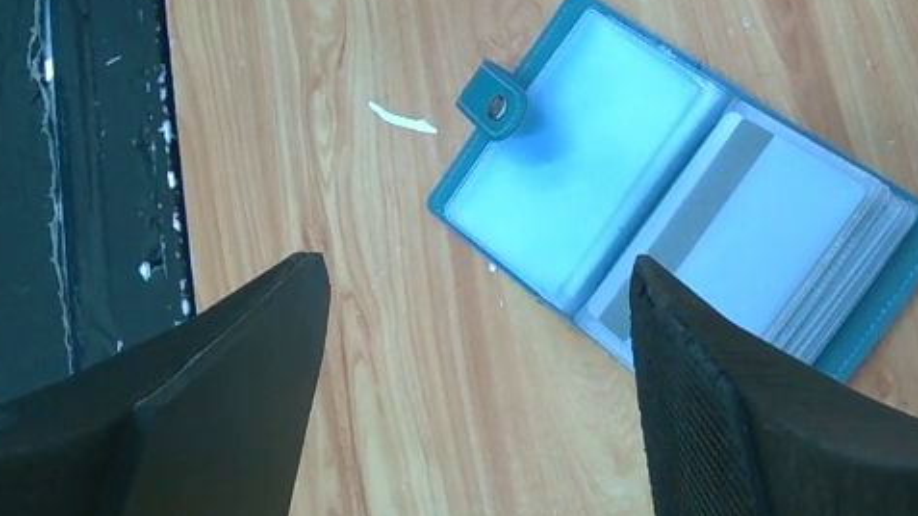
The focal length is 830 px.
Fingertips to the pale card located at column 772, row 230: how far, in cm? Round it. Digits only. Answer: 15
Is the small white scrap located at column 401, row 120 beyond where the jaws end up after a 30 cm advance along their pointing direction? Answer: No
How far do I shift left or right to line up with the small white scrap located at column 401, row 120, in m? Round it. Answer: left: 0.04
